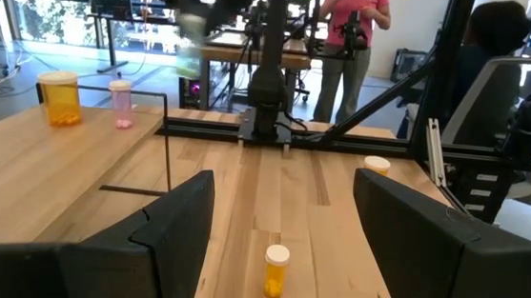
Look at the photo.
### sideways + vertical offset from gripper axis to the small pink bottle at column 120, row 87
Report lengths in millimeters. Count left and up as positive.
(188, -29)

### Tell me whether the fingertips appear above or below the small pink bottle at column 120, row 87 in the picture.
below

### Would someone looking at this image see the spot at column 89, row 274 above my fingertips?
no

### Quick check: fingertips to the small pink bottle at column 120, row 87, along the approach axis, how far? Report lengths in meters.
0.300

